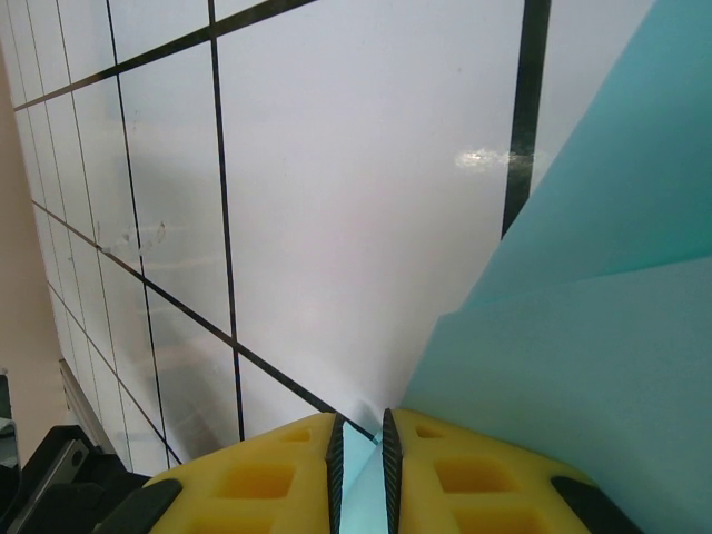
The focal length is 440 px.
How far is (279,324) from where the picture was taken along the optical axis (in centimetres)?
12.9

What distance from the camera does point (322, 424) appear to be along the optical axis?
3.23 inches

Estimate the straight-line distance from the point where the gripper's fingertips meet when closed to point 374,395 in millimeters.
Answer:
11

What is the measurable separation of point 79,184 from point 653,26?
338mm

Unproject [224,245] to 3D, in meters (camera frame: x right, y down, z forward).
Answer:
(-0.044, -0.009, 0.147)

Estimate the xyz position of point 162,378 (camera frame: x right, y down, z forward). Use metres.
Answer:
(-0.103, 0.057, 0.233)

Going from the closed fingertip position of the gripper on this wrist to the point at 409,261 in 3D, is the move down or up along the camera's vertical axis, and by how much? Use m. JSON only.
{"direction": "up", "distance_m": 0.036}

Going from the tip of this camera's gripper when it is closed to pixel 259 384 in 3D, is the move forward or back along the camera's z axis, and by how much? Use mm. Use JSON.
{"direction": "forward", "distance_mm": 53}

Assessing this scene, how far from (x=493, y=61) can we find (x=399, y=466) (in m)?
0.066

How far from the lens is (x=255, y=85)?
0.379ft

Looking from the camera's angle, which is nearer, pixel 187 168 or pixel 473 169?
pixel 473 169

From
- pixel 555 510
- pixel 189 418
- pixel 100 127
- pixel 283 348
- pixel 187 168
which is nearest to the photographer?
pixel 555 510

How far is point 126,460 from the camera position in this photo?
36.5 centimetres

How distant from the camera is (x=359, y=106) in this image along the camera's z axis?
0.089 m

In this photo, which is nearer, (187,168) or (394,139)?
(394,139)

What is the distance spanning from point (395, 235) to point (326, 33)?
4.5 centimetres

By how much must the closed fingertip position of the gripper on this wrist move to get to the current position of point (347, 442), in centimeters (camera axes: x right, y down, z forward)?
(-0.4, 0.9, 2.0)

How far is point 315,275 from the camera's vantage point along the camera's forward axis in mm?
111

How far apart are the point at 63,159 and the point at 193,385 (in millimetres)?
237

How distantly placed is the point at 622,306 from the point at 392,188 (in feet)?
0.150

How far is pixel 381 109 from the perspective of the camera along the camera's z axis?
0.085 m

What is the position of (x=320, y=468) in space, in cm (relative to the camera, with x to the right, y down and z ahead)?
(-0.5, 3.0, 6.7)

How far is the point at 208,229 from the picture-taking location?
154 millimetres

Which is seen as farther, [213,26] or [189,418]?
[189,418]

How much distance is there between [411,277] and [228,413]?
11.9 centimetres

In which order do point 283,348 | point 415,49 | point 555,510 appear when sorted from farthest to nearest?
point 283,348 > point 415,49 > point 555,510

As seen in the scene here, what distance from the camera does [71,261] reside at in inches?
15.18
